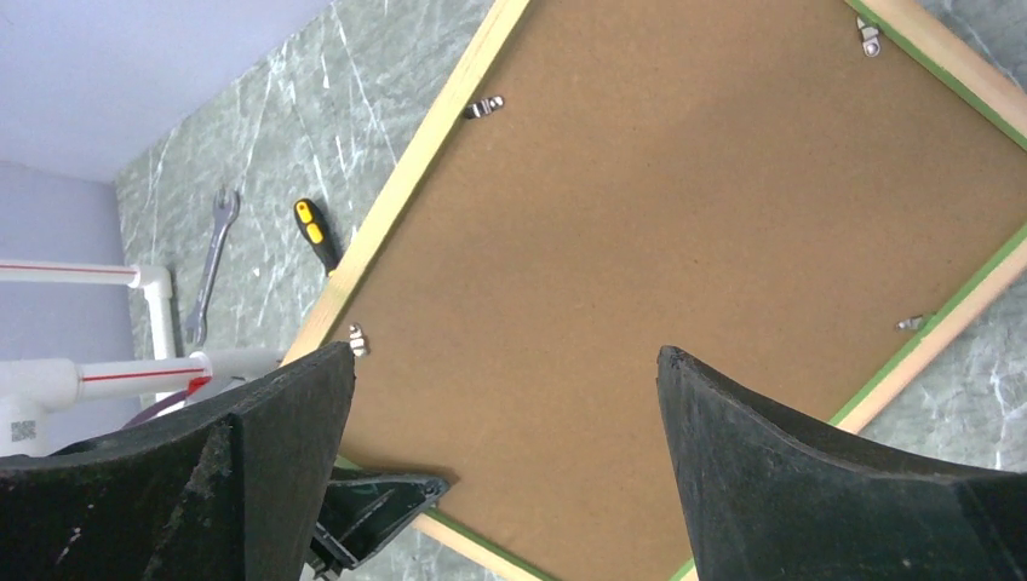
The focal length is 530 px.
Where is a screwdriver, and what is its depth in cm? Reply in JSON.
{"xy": [311, 223], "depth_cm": 58.7}
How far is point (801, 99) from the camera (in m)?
0.292
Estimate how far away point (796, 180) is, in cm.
30.5
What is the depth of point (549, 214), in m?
0.314
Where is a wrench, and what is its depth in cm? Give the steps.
Position in the image: (225, 200)
Endpoints: (192, 343), (229, 192)
Span in the image = √((229 - 192)² + (343 - 192)²) = 155 px
True span ≈ 21.9 cm
Distance from the camera = focal length · true span / span in the image = 530 · 21.9 / 155 = 74.9 cm
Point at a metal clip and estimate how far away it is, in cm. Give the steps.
Position in the image: (486, 105)
Endpoints: (462, 114), (503, 101)
Span in the image = √((503 - 462)² + (114 - 101)²) = 43 px
True span ≈ 2.4 cm
Distance from the camera = focal length · true span / span in the image = 530 · 2.4 / 43 = 29.6 cm
